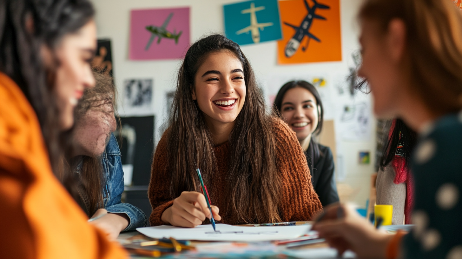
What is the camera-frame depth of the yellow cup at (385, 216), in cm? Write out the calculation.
Edges: (383, 204), (383, 225)
True size across the view ≈ 5.6 cm
Size in pixels = 225 − 204 = 21 px
Focal length ≈ 370 px
Distance from the camera = focal length × true size / size in pixels = 370 × 5.6 / 21 = 98.7 cm
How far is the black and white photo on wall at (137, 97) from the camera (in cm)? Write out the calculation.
Edges: (137, 78), (137, 115)
True size across the view ≈ 27.5 cm
Size in pixels = 115 − 78 = 37 px
Distance from the camera = focal length × true size / size in pixels = 370 × 27.5 / 37 = 275.0 cm
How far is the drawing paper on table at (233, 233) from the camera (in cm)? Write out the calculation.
Edges: (137, 230), (307, 232)
True size across the view ≈ 37.5 cm
Size in pixels = √((307 − 137)² + (232 − 230)²) = 170 px
Distance from the camera = focal length × true size / size in pixels = 370 × 37.5 / 170 = 81.6 cm
